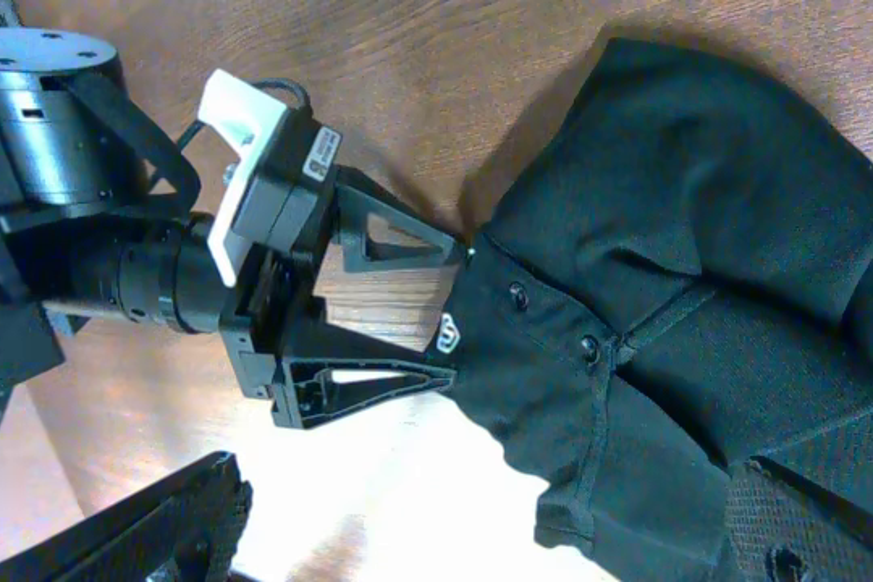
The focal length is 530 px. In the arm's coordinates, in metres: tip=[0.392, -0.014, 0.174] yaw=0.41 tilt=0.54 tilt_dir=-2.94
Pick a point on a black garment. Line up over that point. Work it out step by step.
Black garment: pixel (705, 324)
Going straight down, the gripper lands at: (663, 286)
Error right in the image ≈ 0.018 m
Error up in the image ≈ -0.011 m
Image right, in the arm's axes = (cos(yaw), sin(yaw)) = (cos(0.41), sin(0.41)) = (0.917, 0.399)
Image up, in the arm's axes = (-sin(yaw), cos(yaw)) = (-0.399, 0.917)
Move = error right × image right + error up × image up = 0.018 × (0.917, 0.399) + (-0.011) × (-0.399, 0.917) = (0.021, -0.003) m
New position = tip + move = (0.392, -0.014) + (0.021, -0.003) = (0.413, -0.017) m
Length of the move = √(0.021² + (-0.003)²) = 0.021 m
Lined up already (within 0.02 m)? 0.021 ≥ 0.02, so no
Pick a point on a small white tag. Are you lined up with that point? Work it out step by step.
Small white tag: pixel (327, 139)
Going straight down, the gripper lands at: (663, 286)
Error right in the image ≈ -0.122 m
Error up in the image ≈ 0.054 m
Image right, in the arm's axes = (cos(yaw), sin(yaw)) = (cos(0.41), sin(0.41)) = (0.917, 0.399)
Image up, in the arm's axes = (-sin(yaw), cos(yaw)) = (-0.399, 0.917)
Move = error right × image right + error up × image up = -0.122 × (0.917, 0.399) + 0.054 × (-0.399, 0.917) = (-0.133, 0.001) m
New position = tip + move = (0.392, -0.014) + (-0.133, 0.001) = (0.259, -0.013) m
Length of the move = √((-0.133)² + 0.001²) = 0.133 m
Lined up (within 0.02 m)? 0.133 ≥ 0.02, so no
